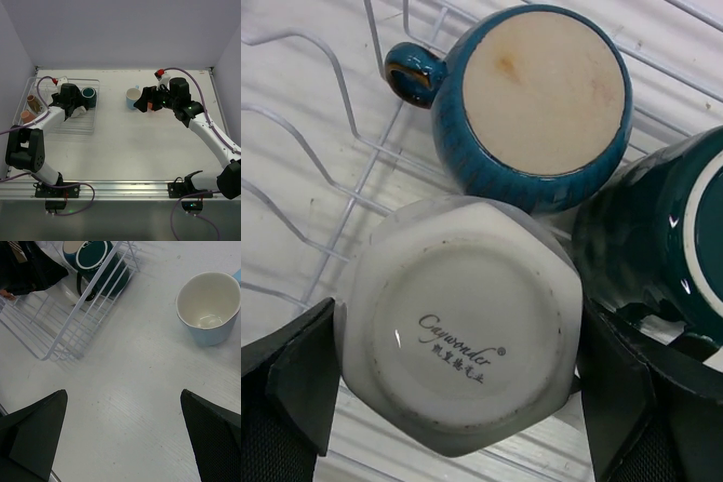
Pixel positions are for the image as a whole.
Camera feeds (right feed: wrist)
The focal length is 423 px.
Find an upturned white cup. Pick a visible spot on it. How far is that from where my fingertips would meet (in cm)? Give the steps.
Where the fingertips would meet: pixel (460, 332), depth ≈ 14.8 cm
Upturned white cup: pixel (461, 324), depth ≈ 10.9 cm
Forward = object depth − fingertip depth = 10.9 − 14.8 = -3.9 cm
Right of the fingertips ≈ 0.2 cm
Down from the fingertips ≈ -0.8 cm
Straight-line distance = √(forward² + right² + down²) = √((-3.9)² + 0.2² + (-0.8)²) = 4.0 cm
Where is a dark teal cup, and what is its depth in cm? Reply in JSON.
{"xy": [720, 231], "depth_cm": 13.6}
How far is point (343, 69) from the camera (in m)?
0.235
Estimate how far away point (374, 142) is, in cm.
23.5
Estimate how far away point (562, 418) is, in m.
0.236
